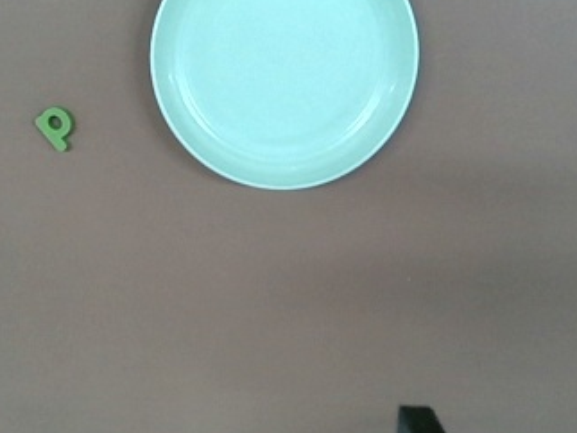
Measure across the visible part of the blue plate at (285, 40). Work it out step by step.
True span ~ 19.7 cm
Edge pixels: (151, 55), (416, 55)
Apparent span = 416 - 151 = 265 px
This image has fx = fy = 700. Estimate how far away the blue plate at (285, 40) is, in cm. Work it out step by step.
Depth = focal length * true span / apparent span = 700 * 19.7 / 265 = 52.0 cm
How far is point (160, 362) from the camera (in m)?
0.598
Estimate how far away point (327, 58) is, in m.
0.532
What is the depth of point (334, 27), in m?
0.526
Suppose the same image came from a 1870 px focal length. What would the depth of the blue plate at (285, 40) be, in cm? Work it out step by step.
Depth = focal length * true span / apparent span = 1870 * 19.7 / 265 = 139.0 cm
